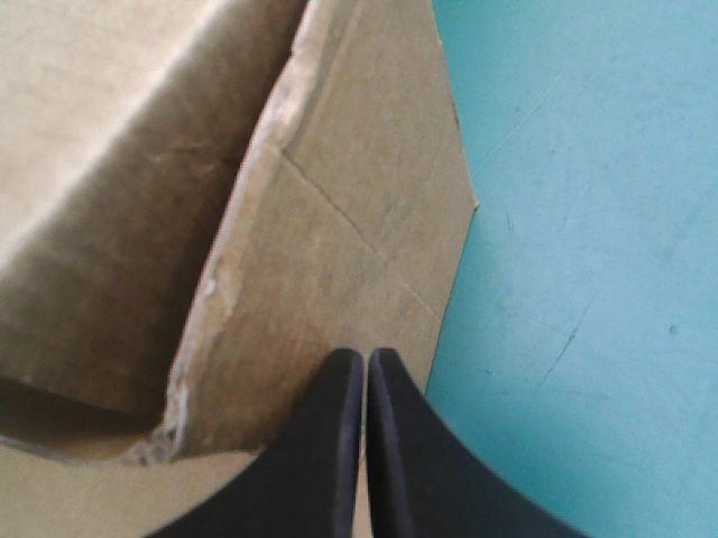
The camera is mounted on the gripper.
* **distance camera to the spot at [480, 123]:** 26.6 cm.
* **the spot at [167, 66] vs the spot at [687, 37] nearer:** The spot at [167, 66].
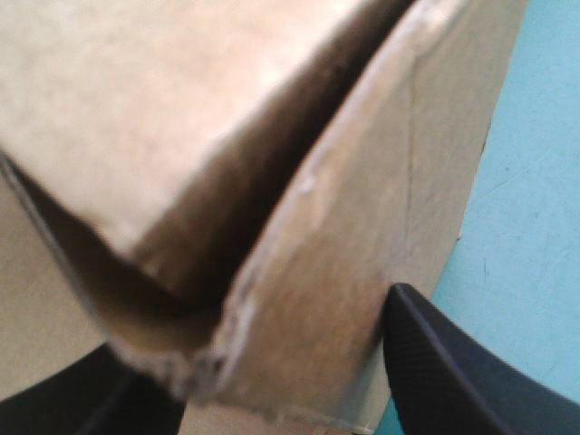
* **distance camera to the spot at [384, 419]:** 19.4 cm.
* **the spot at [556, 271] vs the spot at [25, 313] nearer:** The spot at [556, 271].
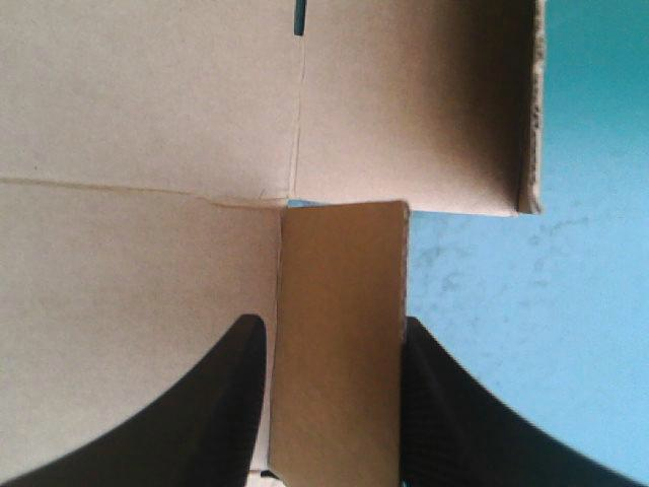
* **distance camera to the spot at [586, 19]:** 22.0 cm.
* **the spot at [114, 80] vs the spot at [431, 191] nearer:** The spot at [114, 80].
